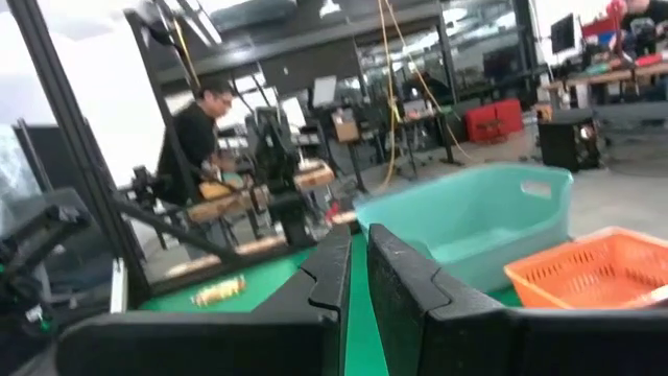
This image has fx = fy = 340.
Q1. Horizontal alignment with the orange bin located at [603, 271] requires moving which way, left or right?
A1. Right.

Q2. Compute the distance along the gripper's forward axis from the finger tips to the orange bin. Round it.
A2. I'd say 24 cm.

